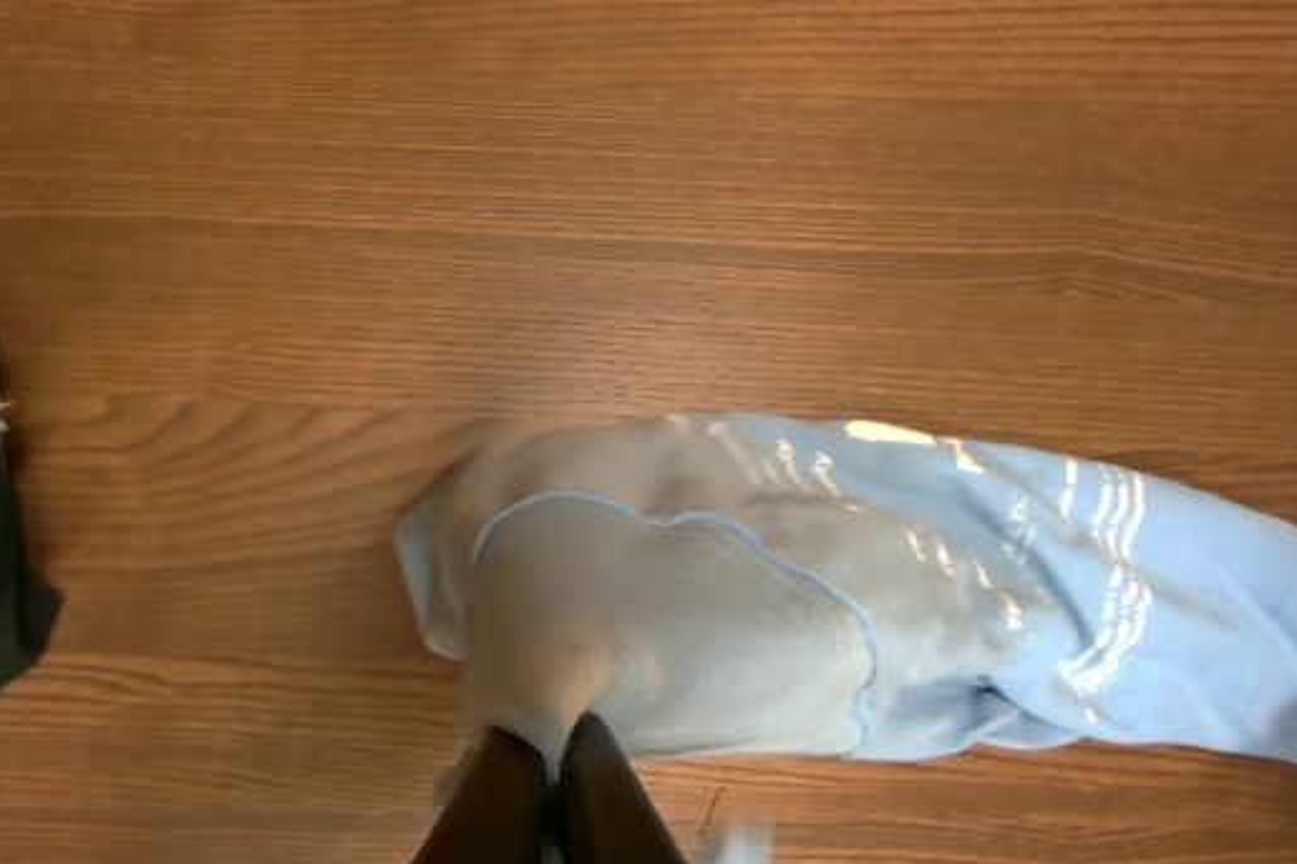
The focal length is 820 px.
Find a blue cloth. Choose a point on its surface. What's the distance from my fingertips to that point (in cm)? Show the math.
Where the fingertips would meet: pixel (548, 745), depth ~ 9.5 cm
Blue cloth: pixel (769, 583), depth ~ 39.1 cm
Forward = object depth - fingertip depth = 39.1 - 9.5 = 29.6 cm
Right of the fingertips ~ 10.3 cm
Down from the fingertips ~ 2.7 cm
Straight-line distance = sqrt(forward**2 + right**2 + down**2) = sqrt(29.6**2 + 10.3**2 + 2.7**2) = 31.5 cm
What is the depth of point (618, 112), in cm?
41.6
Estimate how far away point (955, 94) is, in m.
0.43
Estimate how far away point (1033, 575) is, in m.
0.39
